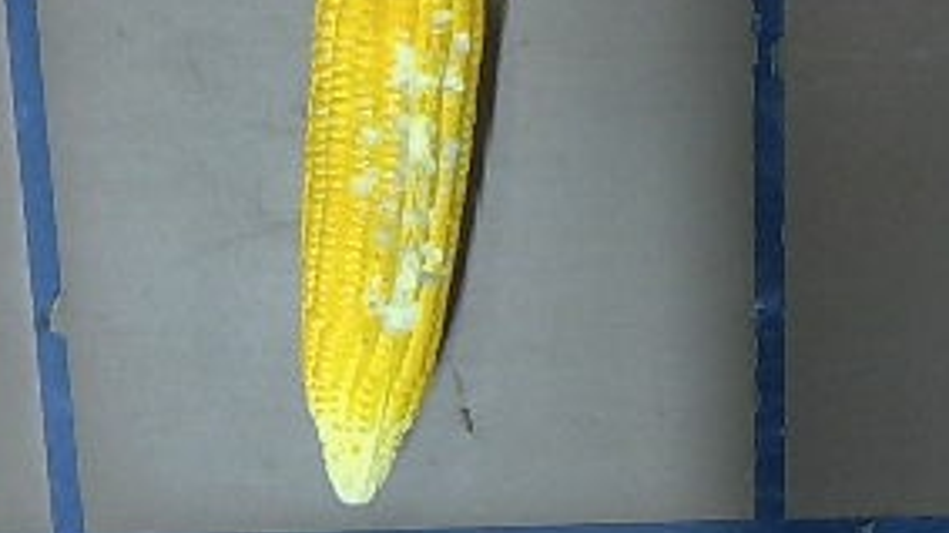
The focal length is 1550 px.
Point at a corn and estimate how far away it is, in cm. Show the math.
Location: (400, 5)
Edge pixels: (303, 213), (456, 225)
Size in the image = √((456 - 303)² + (225 - 213)²) = 153 px
Physical size ≈ 4.7 cm
Depth = focal length · physical size / size in the image = 1550 · 4.7 / 153 = 47.6 cm
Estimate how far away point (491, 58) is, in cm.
50.6
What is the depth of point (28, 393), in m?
0.527
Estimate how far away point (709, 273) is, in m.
0.520
